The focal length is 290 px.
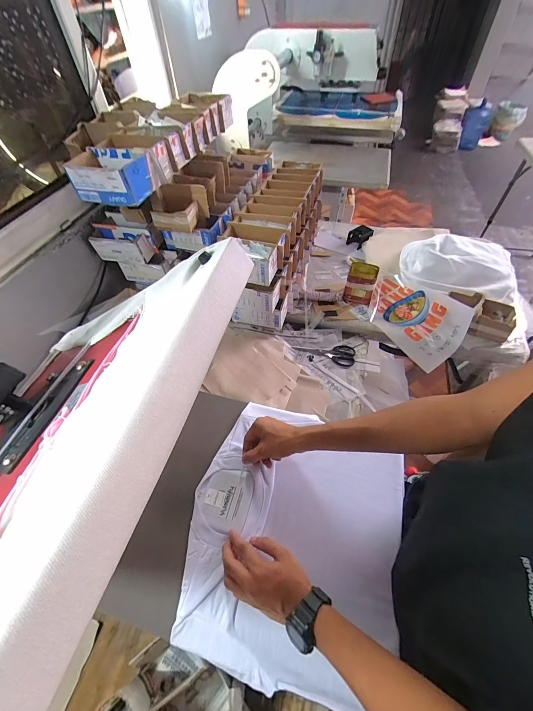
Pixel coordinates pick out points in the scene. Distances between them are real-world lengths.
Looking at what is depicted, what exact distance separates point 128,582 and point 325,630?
293 mm

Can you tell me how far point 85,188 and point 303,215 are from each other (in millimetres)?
580

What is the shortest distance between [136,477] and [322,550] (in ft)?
1.349

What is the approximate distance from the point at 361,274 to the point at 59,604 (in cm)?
100.1

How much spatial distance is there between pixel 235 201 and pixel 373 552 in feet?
3.013

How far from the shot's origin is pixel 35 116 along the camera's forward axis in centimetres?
87.1

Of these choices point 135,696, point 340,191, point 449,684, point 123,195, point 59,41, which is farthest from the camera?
point 340,191

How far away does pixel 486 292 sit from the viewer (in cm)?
89.2

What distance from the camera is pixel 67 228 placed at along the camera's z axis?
80.3 cm

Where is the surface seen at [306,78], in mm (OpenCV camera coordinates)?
(202, -1402, 1484)

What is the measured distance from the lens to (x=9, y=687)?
0.442ft

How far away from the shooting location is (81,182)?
0.633m

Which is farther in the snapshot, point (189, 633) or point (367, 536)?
point (367, 536)

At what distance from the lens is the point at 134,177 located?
2.036 feet

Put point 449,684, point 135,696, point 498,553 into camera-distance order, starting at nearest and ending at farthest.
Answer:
point 498,553 < point 449,684 < point 135,696

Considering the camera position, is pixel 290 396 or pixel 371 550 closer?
pixel 371 550

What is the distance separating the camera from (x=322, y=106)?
147.4cm

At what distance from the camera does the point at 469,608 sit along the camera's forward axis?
0.930 feet

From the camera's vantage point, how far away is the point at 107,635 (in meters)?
0.515

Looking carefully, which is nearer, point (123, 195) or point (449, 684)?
point (449, 684)

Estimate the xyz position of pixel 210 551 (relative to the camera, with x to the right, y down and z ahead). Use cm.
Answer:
(-9.0, 31.5, 47.0)

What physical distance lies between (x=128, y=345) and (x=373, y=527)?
0.481m

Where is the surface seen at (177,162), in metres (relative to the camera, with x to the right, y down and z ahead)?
(-0.227, -0.495, 0.751)
